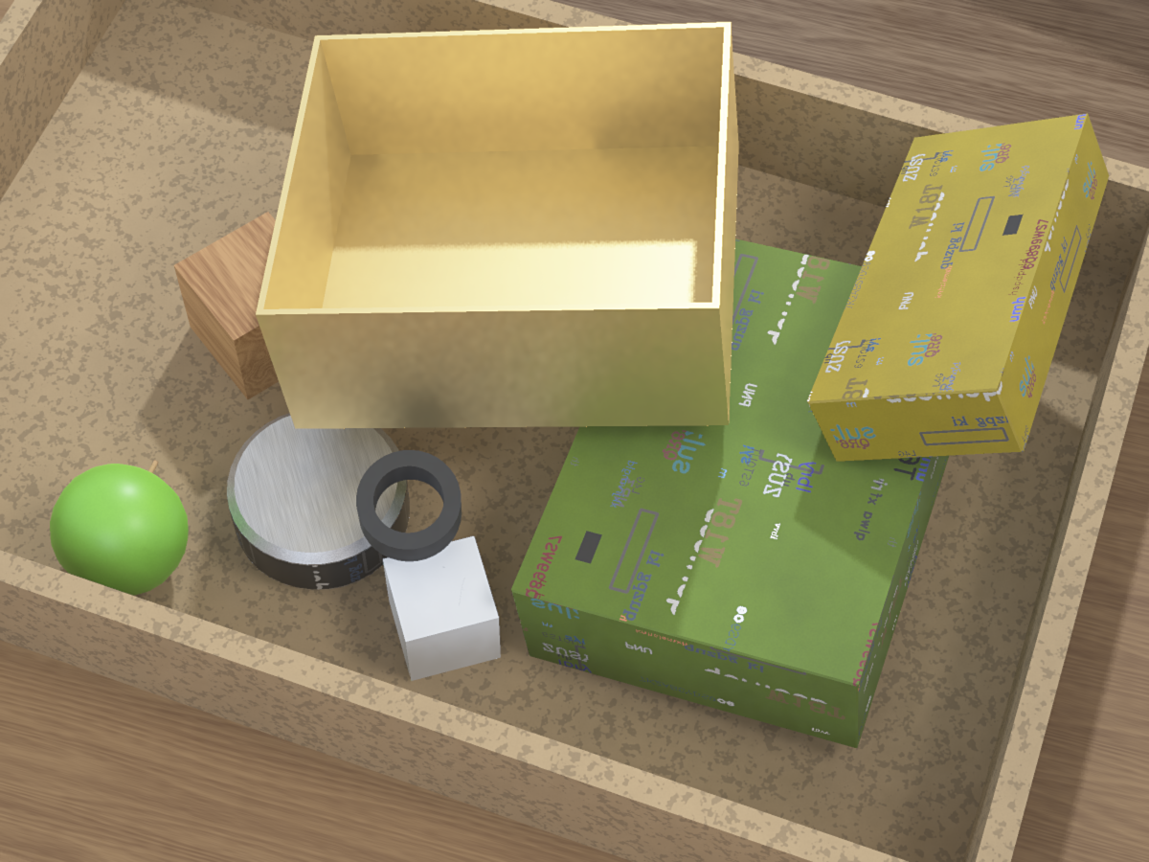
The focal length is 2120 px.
the block seen at (443,610) depth - 95.8 centimeters.
the box seen at (962,293) → the can seen at (310,503) length - 31.6 centimeters.
Distance (the bin seen at (508,221), the point at (339,608)) - 20.7 centimeters.
depth to the can seen at (310,503) - 99.5 centimeters.
depth reading for the bin seen at (508,221) - 104.3 centimeters.
